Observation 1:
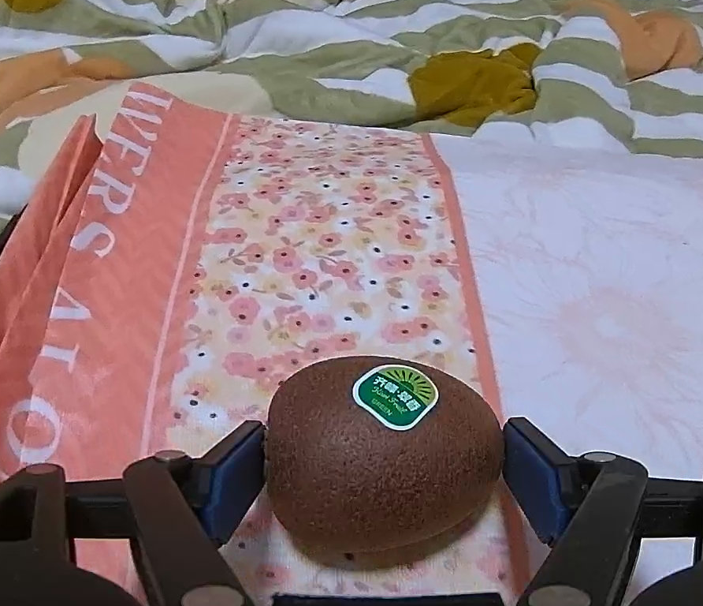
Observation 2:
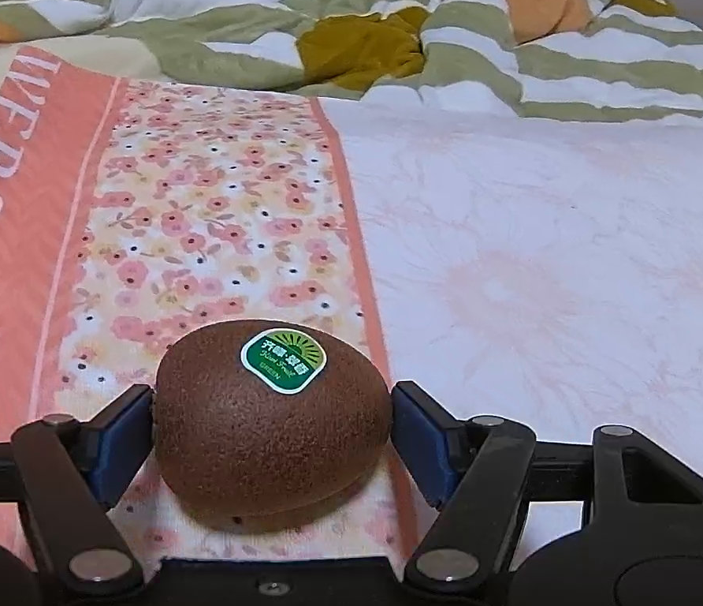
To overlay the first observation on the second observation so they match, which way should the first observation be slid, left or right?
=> left
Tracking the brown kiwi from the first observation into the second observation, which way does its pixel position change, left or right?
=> left
